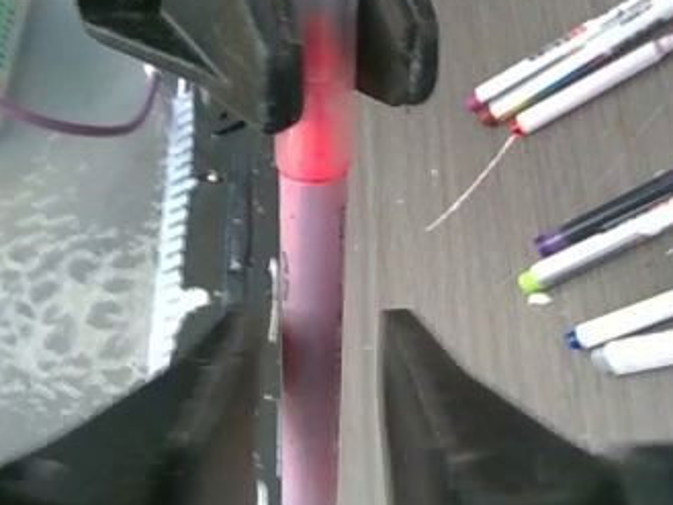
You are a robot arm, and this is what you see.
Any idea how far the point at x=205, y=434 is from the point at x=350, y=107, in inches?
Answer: ~2.3 inches
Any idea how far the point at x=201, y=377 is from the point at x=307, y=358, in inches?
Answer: ~1.7 inches
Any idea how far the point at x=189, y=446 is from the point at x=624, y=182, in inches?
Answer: ~11.5 inches
